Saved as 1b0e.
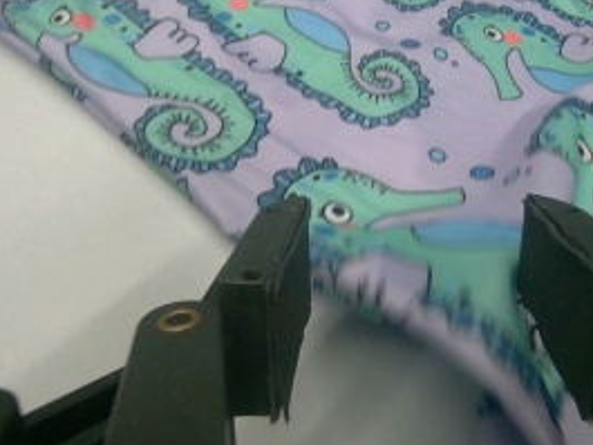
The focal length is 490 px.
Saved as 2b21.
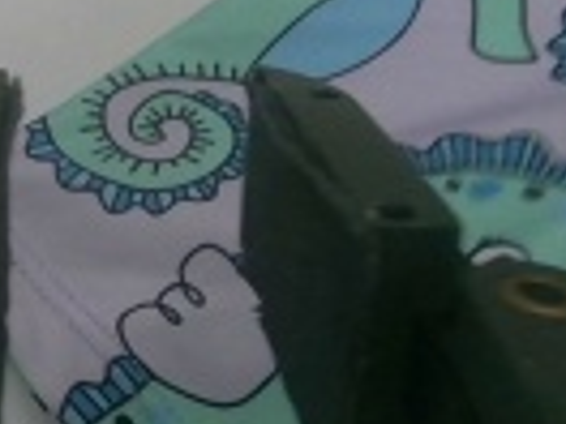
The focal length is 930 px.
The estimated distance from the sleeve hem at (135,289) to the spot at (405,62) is 6.6 cm.
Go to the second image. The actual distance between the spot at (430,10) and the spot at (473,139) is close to 2.9 cm.
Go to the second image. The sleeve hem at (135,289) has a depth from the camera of 15.3 cm.
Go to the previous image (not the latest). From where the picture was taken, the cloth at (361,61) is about 19.0 cm away.
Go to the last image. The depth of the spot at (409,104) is 17.3 cm.
